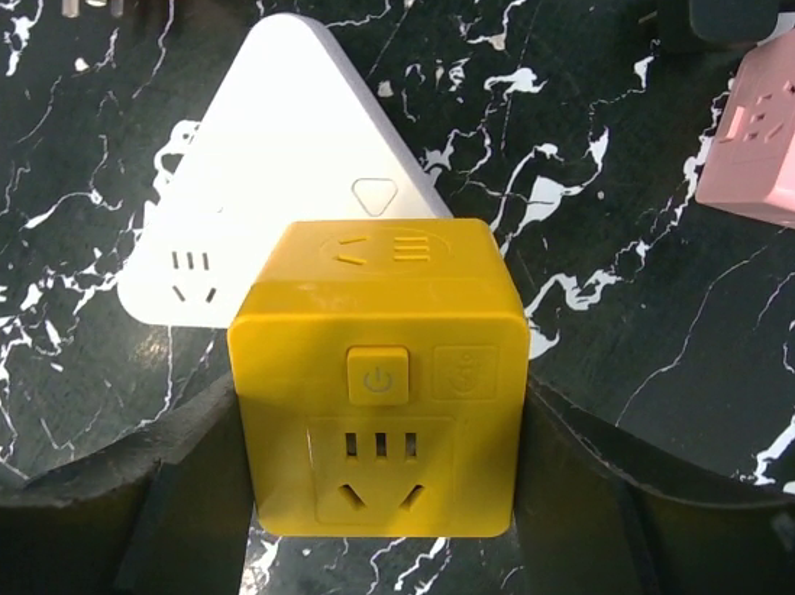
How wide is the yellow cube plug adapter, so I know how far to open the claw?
About 0.057 m, judging by the image.
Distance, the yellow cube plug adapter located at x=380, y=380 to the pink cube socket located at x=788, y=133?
~0.153 m
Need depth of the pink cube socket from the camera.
0.171 m from the camera.
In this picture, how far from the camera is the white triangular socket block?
Roughly 0.202 m.
